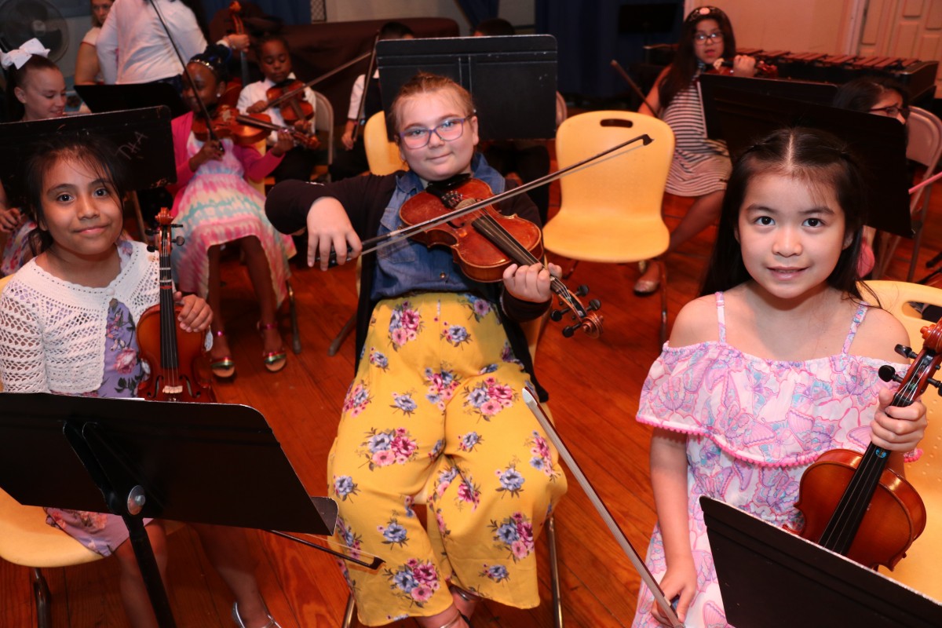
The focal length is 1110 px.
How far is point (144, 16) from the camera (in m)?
3.789
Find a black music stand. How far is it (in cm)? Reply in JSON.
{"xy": [846, 124], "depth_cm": 245.9}
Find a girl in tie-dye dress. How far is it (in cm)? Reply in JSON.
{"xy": [227, 218], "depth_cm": 320.7}
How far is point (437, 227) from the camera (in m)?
2.277
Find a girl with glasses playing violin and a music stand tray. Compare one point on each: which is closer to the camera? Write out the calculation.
Girl with glasses playing violin: at (688, 125), depth ≈ 361.1 cm
Music stand tray: at (485, 76), depth ≈ 288.4 cm
Compare the depths: 288.4 < 361.1
Closer to the camera: music stand tray
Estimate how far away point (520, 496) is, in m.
2.116
